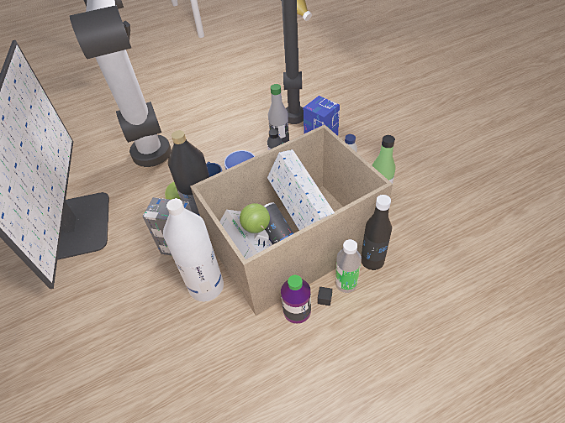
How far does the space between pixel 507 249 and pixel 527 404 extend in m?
0.380

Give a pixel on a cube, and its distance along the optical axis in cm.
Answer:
(324,296), 97.9 cm

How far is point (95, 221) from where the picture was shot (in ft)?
3.932

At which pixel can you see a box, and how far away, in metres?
[298, 190], 0.919 metres

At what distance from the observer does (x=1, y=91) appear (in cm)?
92.2

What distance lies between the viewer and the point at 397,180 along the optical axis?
4.082 ft

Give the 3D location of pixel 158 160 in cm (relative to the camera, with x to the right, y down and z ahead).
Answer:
(-39.4, -16.2, 133.8)

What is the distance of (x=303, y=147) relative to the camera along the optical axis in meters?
1.087

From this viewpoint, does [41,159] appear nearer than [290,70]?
Yes

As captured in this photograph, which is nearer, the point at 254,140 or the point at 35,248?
the point at 35,248

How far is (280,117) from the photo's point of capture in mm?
1239

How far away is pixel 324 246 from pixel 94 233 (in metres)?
0.655

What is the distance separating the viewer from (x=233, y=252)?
864mm

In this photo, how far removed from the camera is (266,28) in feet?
6.207

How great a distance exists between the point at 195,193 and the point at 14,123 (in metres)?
0.437

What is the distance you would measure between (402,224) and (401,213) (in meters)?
0.039

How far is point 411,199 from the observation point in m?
1.195

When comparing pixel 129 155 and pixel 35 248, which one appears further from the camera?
pixel 129 155

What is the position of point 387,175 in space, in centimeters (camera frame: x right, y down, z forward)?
(26.8, -9.1, 107.5)

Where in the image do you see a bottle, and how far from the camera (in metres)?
(377, 235), 0.946 metres
